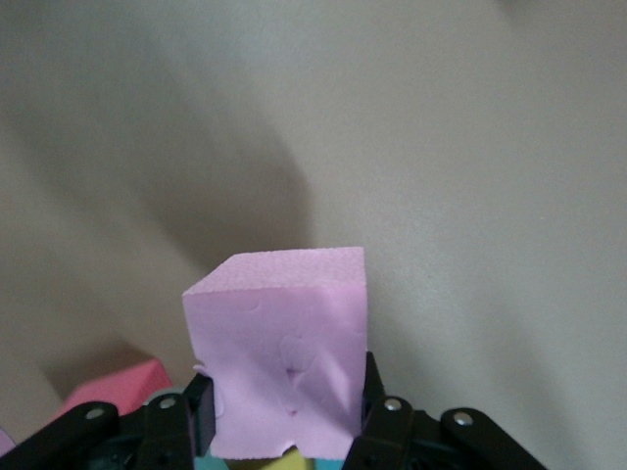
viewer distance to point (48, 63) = 20.5 centimeters.
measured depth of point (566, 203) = 24.4 centimeters.
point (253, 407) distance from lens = 12.7 centimeters.
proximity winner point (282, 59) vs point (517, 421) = Point (282, 59).
